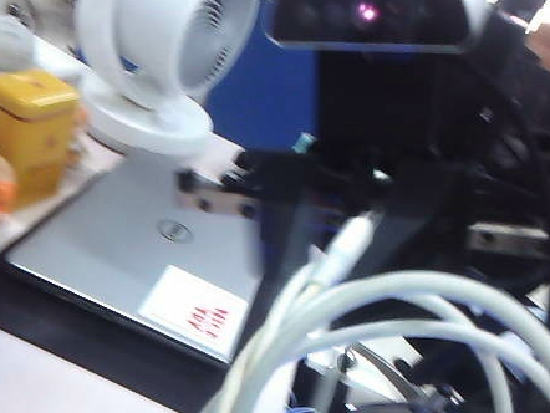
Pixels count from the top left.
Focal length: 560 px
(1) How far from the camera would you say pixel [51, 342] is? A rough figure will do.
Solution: Depth: 48 cm.
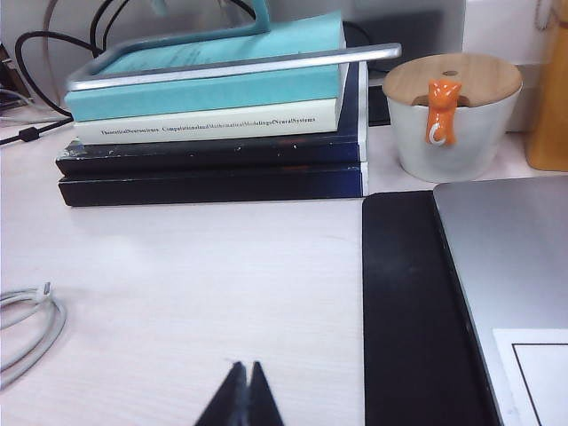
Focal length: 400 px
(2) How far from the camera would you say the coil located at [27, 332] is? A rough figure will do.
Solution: Depth: 28 cm.
